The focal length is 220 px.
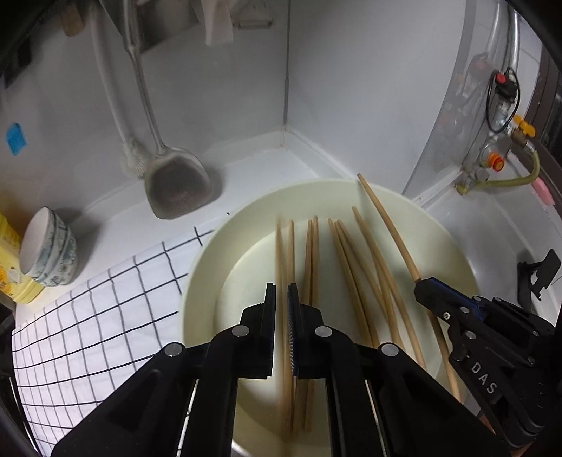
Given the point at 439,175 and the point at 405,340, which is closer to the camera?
the point at 405,340

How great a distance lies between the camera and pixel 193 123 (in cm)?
28.7

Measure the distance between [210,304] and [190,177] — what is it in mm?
169

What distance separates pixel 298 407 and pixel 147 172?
315 mm

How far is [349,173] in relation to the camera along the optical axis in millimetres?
298

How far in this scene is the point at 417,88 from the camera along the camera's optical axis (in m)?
0.143

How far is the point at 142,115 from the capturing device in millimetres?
225

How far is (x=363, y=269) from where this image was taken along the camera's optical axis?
22.5cm

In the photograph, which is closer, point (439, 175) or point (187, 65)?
point (187, 65)

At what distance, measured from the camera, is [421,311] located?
0.646ft

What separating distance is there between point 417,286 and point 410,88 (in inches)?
7.46

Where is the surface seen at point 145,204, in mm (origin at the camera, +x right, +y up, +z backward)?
(-233, 52, -314)

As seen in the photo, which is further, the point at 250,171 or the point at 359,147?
the point at 250,171

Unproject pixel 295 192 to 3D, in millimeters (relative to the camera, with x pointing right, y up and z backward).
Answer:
(15, 46, -228)

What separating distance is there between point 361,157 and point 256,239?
0.177m

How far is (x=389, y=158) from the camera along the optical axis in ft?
0.740

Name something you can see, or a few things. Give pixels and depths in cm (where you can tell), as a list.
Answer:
- hose [537, 166]
- blurred chopstick [279, 253]: 23.7 cm
- cream bowl [439, 239]: 20.2 cm
- checked cloth [105, 309]: 20.2 cm
- metal spatula [178, 190]: 26.2 cm

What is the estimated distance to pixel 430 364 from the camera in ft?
0.522
